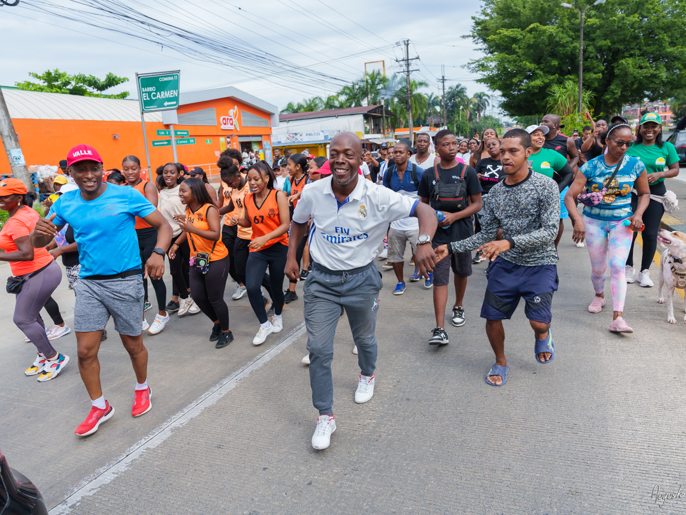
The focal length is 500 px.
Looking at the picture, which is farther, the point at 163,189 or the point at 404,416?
the point at 163,189

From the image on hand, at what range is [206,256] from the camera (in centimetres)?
503

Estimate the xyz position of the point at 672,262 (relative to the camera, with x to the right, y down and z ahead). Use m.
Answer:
(3.13, 0.05, 4.76)

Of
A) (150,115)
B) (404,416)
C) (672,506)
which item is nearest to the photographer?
(672,506)

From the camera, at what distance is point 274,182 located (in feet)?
18.2

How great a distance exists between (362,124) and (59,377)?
40.6 meters

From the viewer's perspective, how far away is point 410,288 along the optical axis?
6808 millimetres

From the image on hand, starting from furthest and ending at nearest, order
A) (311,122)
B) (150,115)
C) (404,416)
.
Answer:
(311,122), (150,115), (404,416)

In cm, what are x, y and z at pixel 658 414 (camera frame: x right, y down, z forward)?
(205, 102, 326)

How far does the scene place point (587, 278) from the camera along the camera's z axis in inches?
257

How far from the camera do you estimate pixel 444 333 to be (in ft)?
15.0

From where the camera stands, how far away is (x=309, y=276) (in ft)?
10.8

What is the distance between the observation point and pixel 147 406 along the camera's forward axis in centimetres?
378

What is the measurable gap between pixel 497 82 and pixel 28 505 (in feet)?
110

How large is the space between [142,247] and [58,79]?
43624mm

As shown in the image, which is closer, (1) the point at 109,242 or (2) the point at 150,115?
(1) the point at 109,242

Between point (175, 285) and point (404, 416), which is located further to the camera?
point (175, 285)

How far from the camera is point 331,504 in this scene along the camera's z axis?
8.67ft

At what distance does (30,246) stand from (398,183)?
13.7 ft

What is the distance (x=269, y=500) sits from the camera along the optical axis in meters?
2.70

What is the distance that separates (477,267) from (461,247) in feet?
13.6

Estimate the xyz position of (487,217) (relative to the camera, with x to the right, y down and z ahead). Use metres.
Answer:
(1.11, -0.31, 3.83)

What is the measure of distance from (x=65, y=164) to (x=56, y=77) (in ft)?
124
